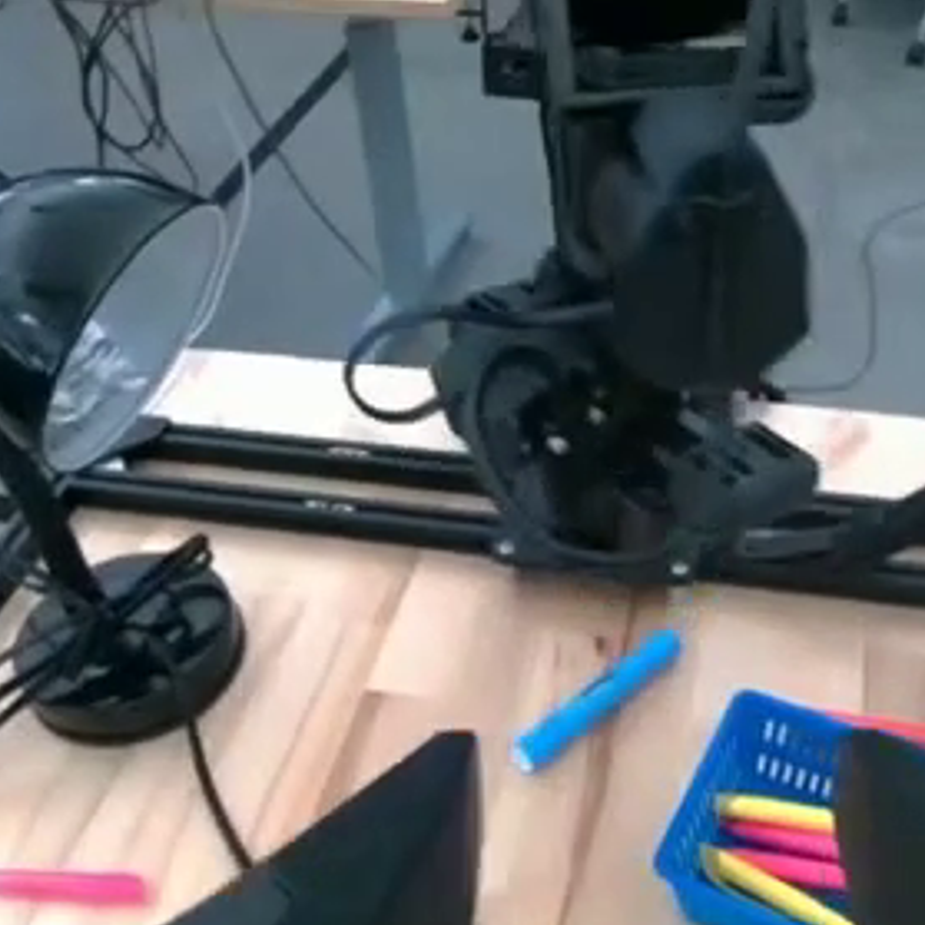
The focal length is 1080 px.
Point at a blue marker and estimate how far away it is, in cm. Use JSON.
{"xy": [644, 661], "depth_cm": 60.3}
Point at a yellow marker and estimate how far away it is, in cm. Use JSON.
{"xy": [727, 866], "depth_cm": 50.6}
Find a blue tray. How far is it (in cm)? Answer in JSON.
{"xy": [777, 740], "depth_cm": 53.7}
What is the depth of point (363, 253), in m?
2.530
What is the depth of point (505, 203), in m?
2.699
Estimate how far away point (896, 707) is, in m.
0.593
